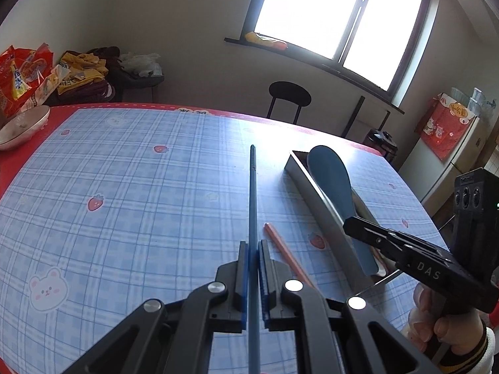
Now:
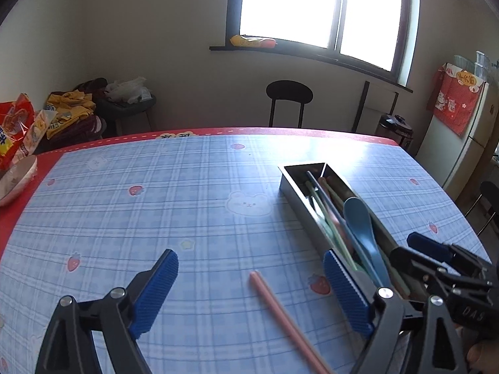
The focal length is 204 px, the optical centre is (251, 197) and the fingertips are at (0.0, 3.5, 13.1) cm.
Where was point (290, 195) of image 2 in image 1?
[294, 173]
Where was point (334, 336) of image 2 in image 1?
[330, 280]
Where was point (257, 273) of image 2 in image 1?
[270, 224]
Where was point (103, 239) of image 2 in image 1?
[129, 185]
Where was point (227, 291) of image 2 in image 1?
[247, 235]
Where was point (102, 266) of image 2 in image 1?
[129, 207]
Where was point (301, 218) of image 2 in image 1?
[303, 191]
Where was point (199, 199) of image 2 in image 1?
[220, 164]
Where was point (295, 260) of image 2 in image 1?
[298, 220]
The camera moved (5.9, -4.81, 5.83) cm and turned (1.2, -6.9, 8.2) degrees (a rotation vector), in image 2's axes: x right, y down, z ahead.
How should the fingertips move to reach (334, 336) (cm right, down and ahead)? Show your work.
Same point in image 1: (330, 280)
Lens distortion: too large to triangulate
Estimated depth ≈ 16.4 cm
Right of the camera ≈ 8.7 cm
Down from the camera ≈ 14.5 cm
From the fingertips = (right, down, depth) − fingertips = (8.7, 14.5, 16.4) − (0.0, 3.5, 13.1) = (8.7, 11.0, 3.3) cm
Is that point where the fingertips would close? no
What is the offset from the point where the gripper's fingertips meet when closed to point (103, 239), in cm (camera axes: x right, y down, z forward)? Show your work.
Same point in image 1: (129, 185)
Lens distortion: too large to triangulate
Estimated depth ≈ 22.5 cm
Right of the camera ≈ -20.6 cm
Down from the camera ≈ 5.8 cm
From the fingertips = (right, down, depth) − fingertips = (-20.6, 5.8, 22.5) − (0.0, 3.5, 13.1) = (-20.6, 2.3, 9.4) cm
Is that point where the fingertips would close? no
